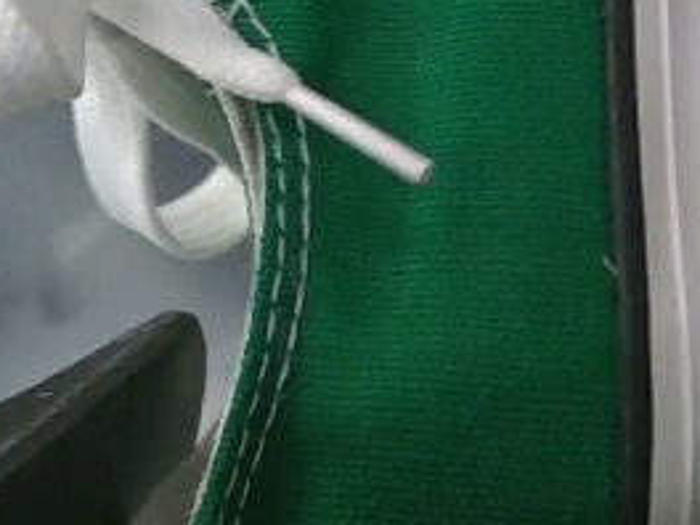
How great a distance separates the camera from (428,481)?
107 mm

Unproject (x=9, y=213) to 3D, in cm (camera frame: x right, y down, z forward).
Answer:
(-21.8, -3.3, 70.8)

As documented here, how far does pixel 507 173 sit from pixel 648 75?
20 millimetres

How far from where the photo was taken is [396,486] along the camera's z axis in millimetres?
106

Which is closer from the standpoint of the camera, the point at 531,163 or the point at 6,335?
the point at 531,163

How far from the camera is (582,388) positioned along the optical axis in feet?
0.355

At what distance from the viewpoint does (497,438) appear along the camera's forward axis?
4.24 inches

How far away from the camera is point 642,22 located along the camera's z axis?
4.50 inches

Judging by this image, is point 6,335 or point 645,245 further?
point 6,335

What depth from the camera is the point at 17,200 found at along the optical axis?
2.328 ft

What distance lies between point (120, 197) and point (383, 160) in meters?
0.053

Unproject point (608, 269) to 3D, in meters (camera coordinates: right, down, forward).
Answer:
(0.028, 0.001, 0.110)

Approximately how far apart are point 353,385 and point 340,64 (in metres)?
0.036

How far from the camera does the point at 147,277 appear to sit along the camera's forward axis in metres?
0.602

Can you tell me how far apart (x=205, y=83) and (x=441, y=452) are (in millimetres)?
51

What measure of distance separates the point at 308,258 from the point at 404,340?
0.54 inches

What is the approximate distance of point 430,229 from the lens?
112 mm

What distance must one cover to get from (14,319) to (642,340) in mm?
593

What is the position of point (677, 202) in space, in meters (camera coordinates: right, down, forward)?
(0.036, -0.007, 0.111)

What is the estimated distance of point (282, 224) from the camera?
114mm
